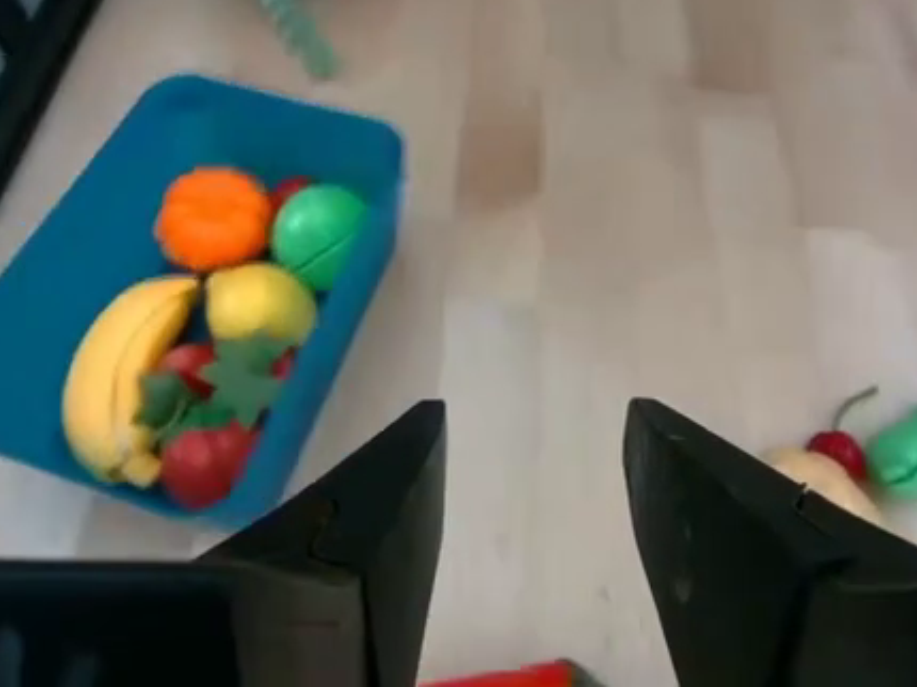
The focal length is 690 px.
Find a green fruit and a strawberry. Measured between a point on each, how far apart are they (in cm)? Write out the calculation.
Green fruit: pixel (320, 233), depth ~ 30.6 cm
Strawberry: pixel (205, 451), depth ~ 25.4 cm
Gap in the image plane ~ 9.1 cm
Depth gap = 30.6 - 25.4 = 5.2 cm
Distance = sqrt(gap in the image plane**2 + depth gap**2) = sqrt(9.1**2 + 5.2**2) = 10.5 cm
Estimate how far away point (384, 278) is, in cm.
34.5
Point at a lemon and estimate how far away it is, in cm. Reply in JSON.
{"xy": [259, 304], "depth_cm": 28.8}
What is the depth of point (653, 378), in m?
0.322
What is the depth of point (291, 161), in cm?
33.7
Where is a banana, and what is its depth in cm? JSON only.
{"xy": [118, 372], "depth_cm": 28.0}
